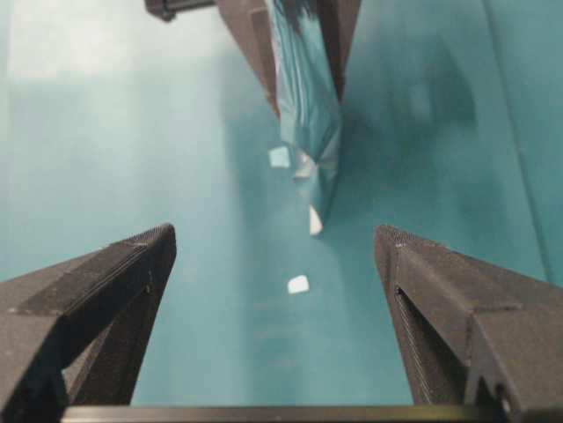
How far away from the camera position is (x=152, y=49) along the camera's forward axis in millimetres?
401

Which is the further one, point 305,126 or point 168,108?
point 168,108

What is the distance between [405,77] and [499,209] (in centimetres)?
10.6

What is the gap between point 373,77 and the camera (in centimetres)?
38.4

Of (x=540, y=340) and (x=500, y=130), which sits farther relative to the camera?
(x=500, y=130)

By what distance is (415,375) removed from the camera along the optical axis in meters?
0.12

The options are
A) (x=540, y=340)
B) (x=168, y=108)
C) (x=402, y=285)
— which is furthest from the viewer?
(x=168, y=108)

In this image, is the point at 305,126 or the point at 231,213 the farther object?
the point at 231,213

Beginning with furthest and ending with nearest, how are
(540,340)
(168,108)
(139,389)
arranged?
(168,108) > (139,389) > (540,340)

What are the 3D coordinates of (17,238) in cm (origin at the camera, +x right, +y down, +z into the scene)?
(-17.1, 1.2, 37.5)

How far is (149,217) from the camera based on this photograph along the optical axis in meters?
0.37

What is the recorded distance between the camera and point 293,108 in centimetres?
20.3

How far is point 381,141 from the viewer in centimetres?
37.3

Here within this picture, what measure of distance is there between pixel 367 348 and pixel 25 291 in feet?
0.88

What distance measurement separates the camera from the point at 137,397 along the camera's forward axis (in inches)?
13.65

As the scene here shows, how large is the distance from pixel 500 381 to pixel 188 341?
11.43 inches

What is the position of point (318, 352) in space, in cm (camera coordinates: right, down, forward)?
(2.5, 8.0, 34.5)

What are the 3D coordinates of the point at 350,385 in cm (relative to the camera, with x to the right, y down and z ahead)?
(4.3, 9.8, 34.0)

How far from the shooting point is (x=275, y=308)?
13.90 inches

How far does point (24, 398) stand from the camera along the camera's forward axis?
8.2cm

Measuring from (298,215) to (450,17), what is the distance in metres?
0.17

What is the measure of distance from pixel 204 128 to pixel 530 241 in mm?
221

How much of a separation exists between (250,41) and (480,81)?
17.1cm
